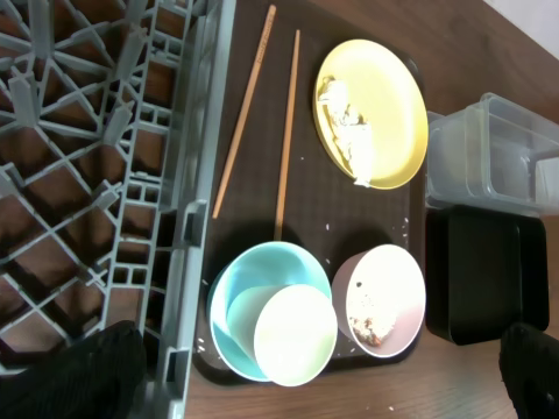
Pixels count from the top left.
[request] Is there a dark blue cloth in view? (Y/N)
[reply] N
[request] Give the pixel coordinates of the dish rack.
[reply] (x=48, y=175)
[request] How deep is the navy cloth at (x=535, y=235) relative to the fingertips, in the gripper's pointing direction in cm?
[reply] The camera can't see the navy cloth from here.
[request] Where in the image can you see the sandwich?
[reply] This photo doesn't show any sandwich.
